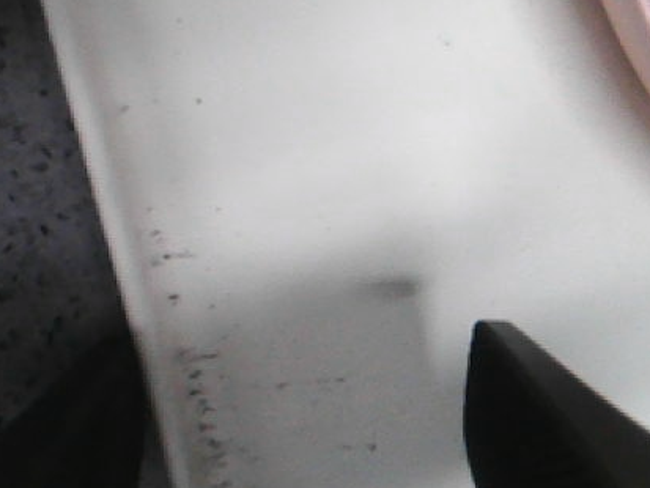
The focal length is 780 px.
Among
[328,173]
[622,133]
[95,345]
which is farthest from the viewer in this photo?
[622,133]

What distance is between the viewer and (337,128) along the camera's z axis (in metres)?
0.134

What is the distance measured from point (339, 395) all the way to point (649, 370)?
0.068m

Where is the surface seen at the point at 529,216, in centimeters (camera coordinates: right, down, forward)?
(3.9, -0.5, 15.0)

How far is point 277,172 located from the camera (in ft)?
0.428

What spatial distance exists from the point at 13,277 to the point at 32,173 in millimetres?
16

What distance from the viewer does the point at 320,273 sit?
135 mm

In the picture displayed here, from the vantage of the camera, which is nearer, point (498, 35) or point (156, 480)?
point (156, 480)

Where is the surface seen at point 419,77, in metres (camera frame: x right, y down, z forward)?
(0.017, -0.030, 0.139)

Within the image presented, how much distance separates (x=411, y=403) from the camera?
5.63 inches

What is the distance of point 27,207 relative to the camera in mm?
116

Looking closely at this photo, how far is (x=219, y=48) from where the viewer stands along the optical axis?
0.411ft

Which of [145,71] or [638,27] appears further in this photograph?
[638,27]

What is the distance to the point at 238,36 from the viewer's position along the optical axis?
0.414 feet

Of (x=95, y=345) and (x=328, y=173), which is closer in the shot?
(x=95, y=345)

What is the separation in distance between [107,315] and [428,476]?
0.214 feet

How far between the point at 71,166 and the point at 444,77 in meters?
0.068

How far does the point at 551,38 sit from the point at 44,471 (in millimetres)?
117

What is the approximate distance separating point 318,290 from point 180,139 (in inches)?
1.39

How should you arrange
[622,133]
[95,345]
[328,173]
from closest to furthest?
[95,345], [328,173], [622,133]

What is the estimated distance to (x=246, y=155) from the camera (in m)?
0.128

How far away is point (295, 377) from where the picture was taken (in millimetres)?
134

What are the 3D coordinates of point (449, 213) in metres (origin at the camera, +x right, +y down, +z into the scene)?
(0.023, -0.006, 0.143)
